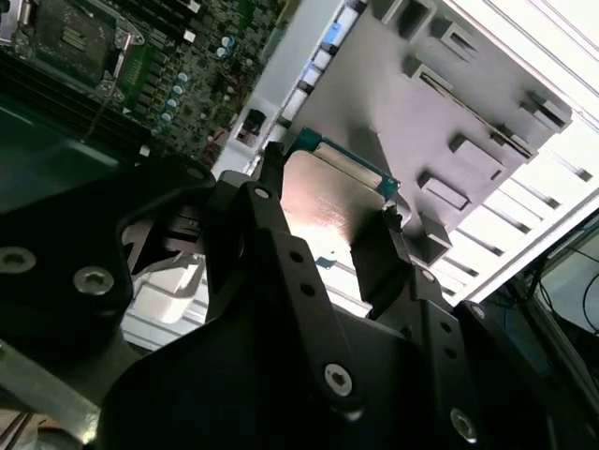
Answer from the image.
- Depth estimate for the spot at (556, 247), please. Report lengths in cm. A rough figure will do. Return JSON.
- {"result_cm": 119}
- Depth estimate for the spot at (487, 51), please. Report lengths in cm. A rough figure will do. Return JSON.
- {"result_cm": 32}
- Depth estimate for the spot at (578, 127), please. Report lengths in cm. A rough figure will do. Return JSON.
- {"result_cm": 36}
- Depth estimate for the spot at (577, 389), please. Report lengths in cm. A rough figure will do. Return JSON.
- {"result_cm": 109}
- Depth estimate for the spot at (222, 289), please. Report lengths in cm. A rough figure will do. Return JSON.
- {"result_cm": 10}
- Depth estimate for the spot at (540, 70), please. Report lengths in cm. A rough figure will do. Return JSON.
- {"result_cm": 33}
